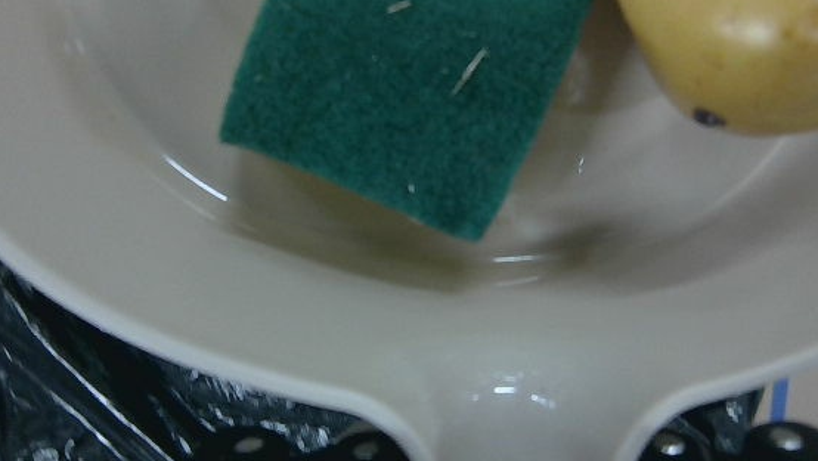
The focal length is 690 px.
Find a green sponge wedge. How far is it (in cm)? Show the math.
Location: (405, 90)
Edges: (266, 1), (544, 116)
Span in pixels = √((544 - 266)² + (116 - 1)²) = 301 px
Actual span ≈ 6.5 cm
Distance = focal length · actual span / span in pixels = 690 · 6.5 / 301 = 14.9 cm
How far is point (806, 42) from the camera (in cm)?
11.9
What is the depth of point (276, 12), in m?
0.148
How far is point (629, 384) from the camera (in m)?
0.130
